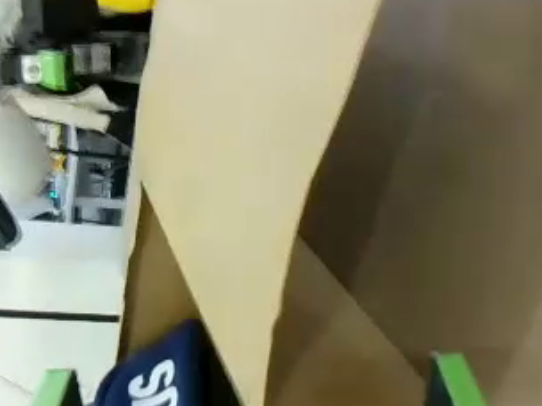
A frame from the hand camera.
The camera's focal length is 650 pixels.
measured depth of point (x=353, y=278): 32.0cm
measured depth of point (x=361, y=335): 28.0cm
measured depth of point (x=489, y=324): 22.8cm
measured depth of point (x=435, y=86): 26.6cm
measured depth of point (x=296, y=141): 19.0cm
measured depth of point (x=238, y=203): 23.2cm
